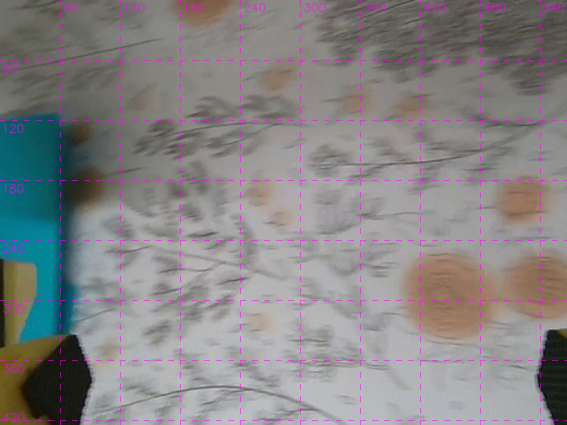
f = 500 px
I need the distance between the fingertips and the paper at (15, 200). 27.7cm
